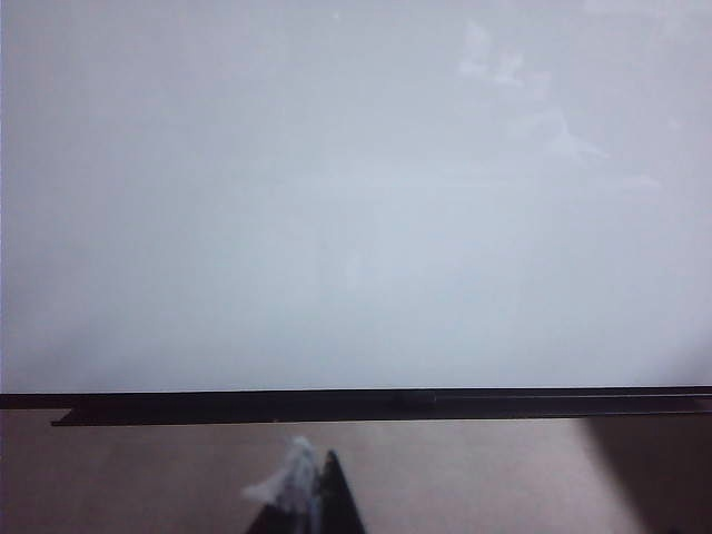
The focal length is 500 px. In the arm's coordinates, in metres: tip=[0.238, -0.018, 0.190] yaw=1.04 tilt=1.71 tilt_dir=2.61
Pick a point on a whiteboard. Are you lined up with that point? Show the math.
Whiteboard: at (335, 200)
Going straight down, the gripper lands: below the image
Gap right in the image ≈ -0.015 m
Gap up in the image ≈ 0.310 m
Image right, in the arm's axes = (cos(yaw), sin(yaw)) = (cos(1.04), sin(1.04)) = (0.506, 0.862)
Image up, in the arm's axes = (-sin(yaw), cos(yaw)) = (-0.862, 0.506)
Move = gap right × image right + gap up × image up = -0.015 × (0.506, 0.862) + 0.310 × (-0.862, 0.506) = (-0.275, 0.144) m
New position = tip + move = (0.238, -0.018) + (-0.275, 0.144) = (-0.037, 0.126) m
Length of the move = √((-0.275)² + 0.144²) = 0.310 m
Lined up (within 0.02 m)? 0.310 ≥ 0.02, so no
